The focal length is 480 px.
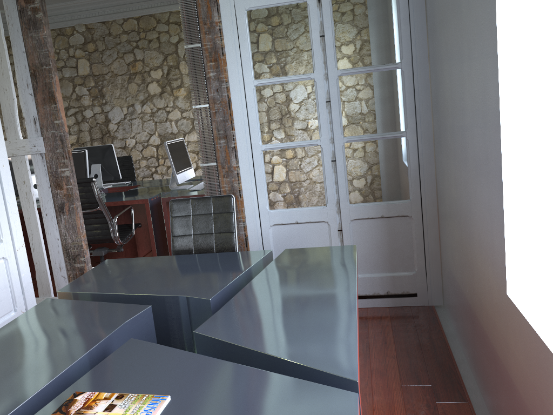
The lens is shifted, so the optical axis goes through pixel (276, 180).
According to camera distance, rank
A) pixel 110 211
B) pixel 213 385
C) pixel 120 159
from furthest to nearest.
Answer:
pixel 120 159 > pixel 110 211 > pixel 213 385

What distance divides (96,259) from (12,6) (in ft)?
8.78

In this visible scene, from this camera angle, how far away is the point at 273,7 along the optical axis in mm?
3067

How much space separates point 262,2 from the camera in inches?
120

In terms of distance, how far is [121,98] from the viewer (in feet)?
21.1

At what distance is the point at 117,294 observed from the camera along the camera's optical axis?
2.21m

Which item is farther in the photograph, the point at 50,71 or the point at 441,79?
the point at 50,71

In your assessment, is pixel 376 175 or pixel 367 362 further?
pixel 376 175

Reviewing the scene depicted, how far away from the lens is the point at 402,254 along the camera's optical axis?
3206 millimetres

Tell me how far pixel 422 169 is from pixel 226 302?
1.61 meters

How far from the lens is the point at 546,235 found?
5.38 feet

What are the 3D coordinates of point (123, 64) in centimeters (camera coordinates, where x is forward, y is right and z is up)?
(635, -203, 155)

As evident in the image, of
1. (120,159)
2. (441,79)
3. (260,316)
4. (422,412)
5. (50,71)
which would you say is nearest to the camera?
(260,316)

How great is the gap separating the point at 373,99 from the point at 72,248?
2504mm

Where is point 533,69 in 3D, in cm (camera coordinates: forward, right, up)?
(156, 84, 36)

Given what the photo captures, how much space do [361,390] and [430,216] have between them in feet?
4.07

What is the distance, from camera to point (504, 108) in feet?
5.22

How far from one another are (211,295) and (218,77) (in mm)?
1629

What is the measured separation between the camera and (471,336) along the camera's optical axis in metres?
2.37

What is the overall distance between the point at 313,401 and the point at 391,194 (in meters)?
2.07

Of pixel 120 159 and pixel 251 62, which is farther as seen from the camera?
pixel 120 159

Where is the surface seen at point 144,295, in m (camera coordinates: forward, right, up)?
(2.16, -0.60, -0.52)

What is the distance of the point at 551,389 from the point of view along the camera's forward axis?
1334 millimetres
